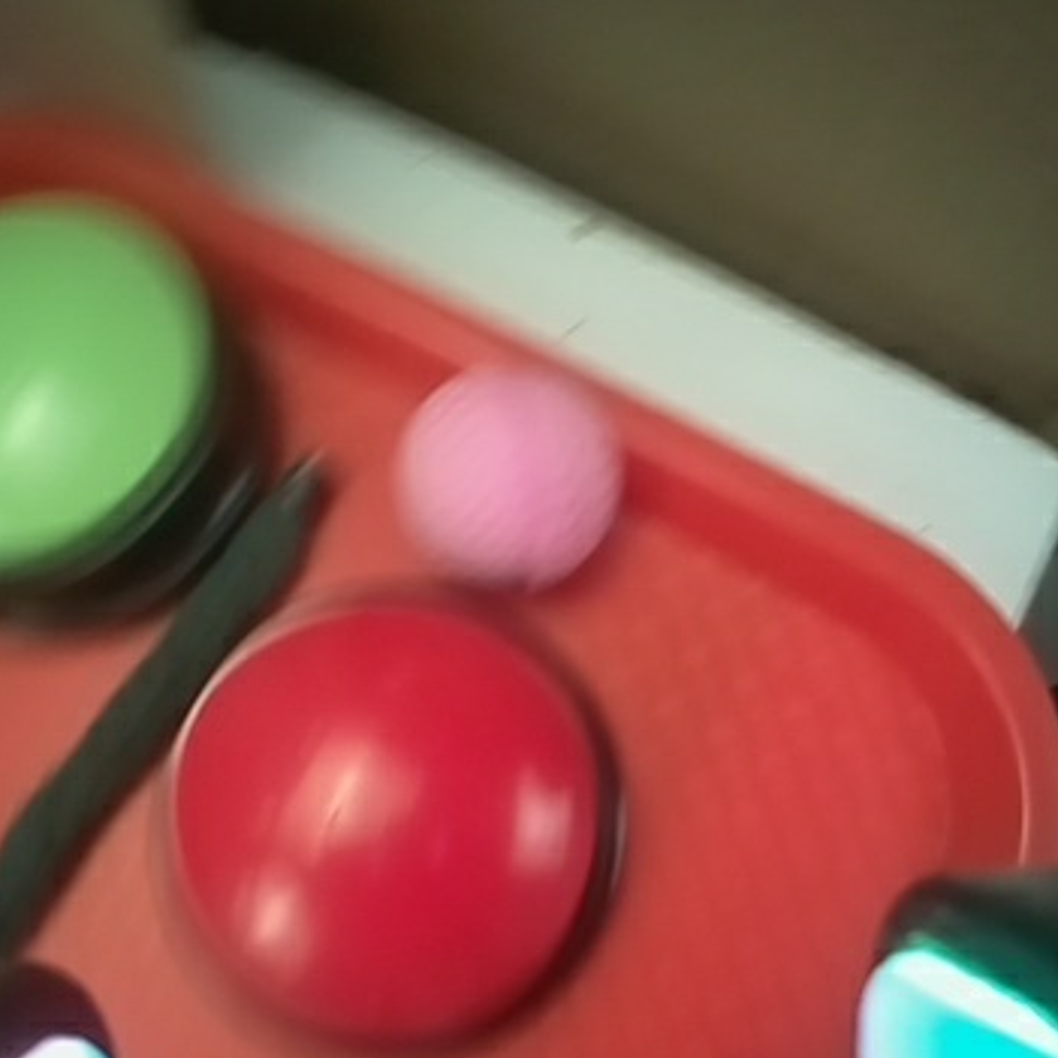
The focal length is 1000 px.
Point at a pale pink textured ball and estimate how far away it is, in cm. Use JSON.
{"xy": [510, 450], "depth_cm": 17.3}
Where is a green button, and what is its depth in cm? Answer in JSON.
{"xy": [22, 375], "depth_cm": 17.2}
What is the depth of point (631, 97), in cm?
20.8
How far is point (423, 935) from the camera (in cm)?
15.5
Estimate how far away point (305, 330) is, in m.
0.214
